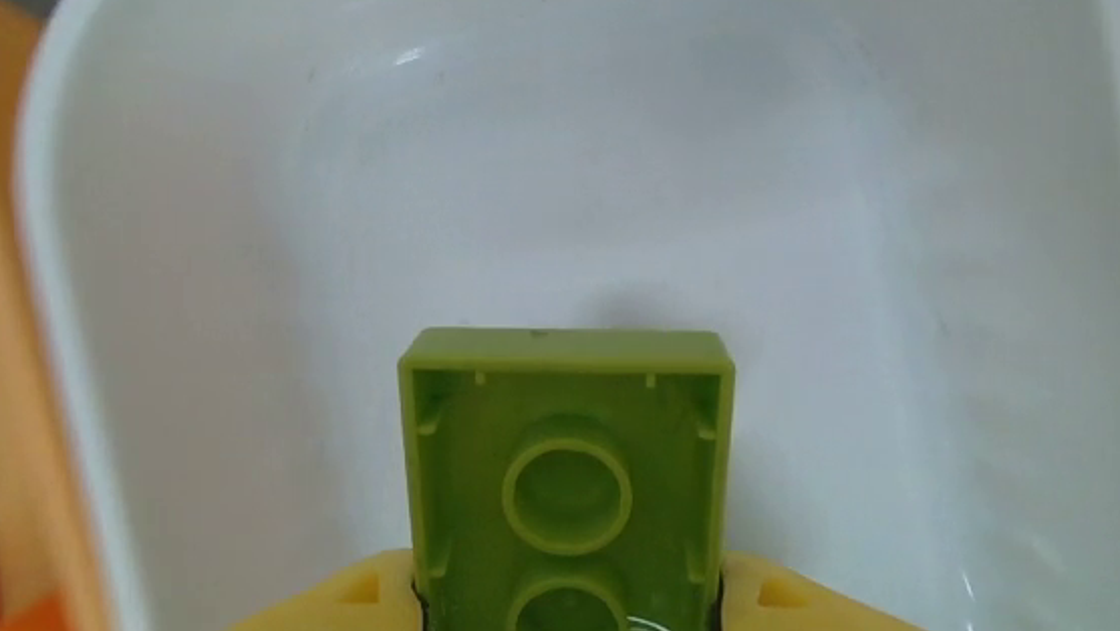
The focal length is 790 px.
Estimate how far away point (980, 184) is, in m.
0.143
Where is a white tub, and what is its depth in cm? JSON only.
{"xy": [800, 91], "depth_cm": 16.8}
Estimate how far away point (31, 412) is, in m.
0.119
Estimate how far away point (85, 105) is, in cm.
12.6
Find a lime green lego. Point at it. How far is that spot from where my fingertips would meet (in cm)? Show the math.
Where the fingertips would meet: at (585, 598), depth: about 9.3 cm
Lime green lego: at (567, 450), depth: about 7.9 cm
Forward = object depth - fingertip depth = 7.9 - 9.3 = -1.4 cm
Right of the fingertips: about -0.2 cm
Down from the fingertips: about -2.0 cm
Total distance = sqrt(forward^2 + right^2 + down^2) = sqrt((-1.4)^2 + (-0.2)^2 + (-2.0)^2) = 2.4 cm
